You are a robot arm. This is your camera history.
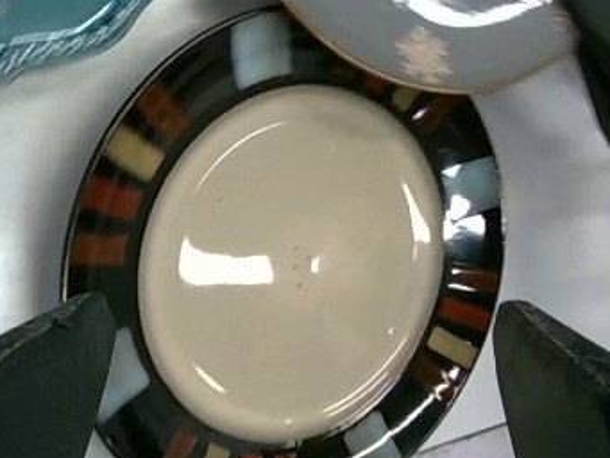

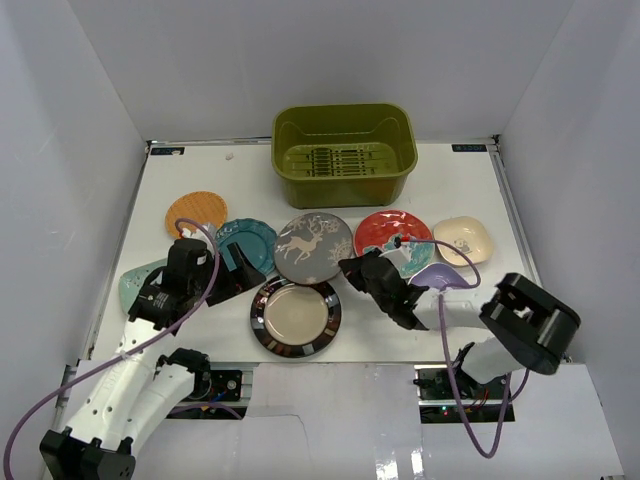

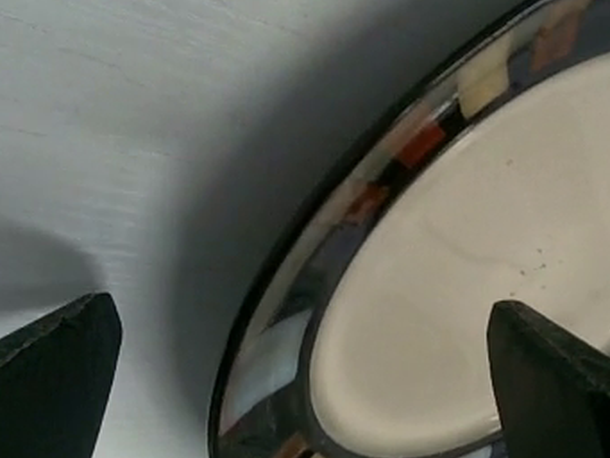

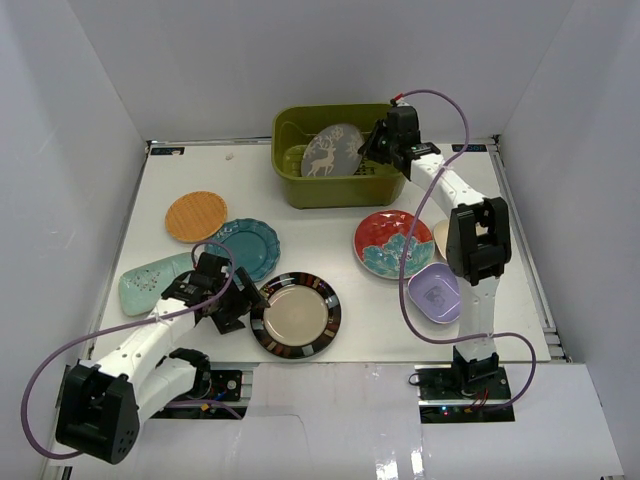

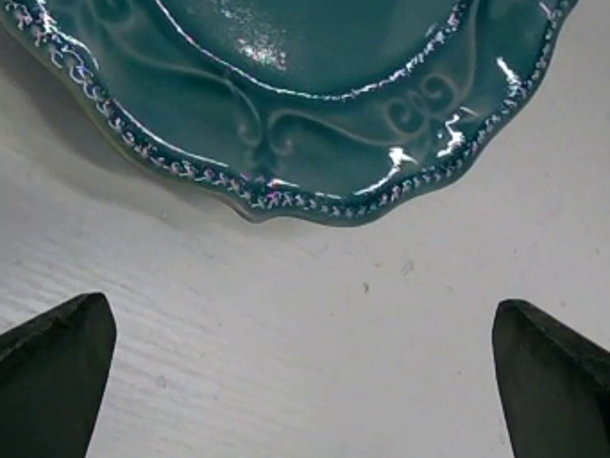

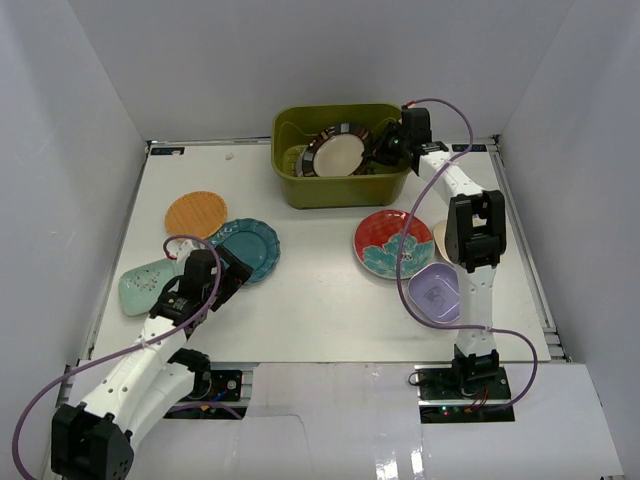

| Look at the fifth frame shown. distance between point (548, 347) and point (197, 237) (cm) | 12.6 |
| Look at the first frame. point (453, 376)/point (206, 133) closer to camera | point (206, 133) |
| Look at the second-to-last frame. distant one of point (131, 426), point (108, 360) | point (131, 426) |
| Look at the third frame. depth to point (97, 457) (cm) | 19.3 |
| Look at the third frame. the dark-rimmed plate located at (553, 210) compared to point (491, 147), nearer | point (491, 147) |
